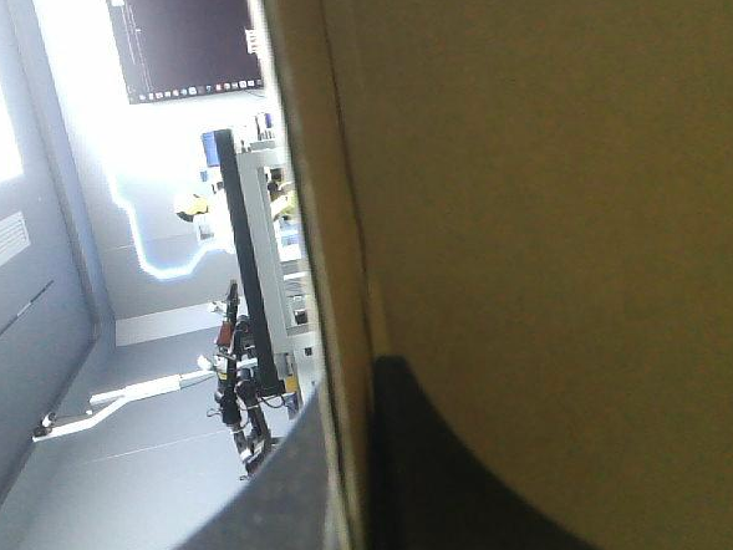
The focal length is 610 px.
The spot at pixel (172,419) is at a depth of 4.25 metres.
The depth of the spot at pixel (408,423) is 0.09 metres.
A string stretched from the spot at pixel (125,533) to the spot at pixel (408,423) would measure 3.91 metres.
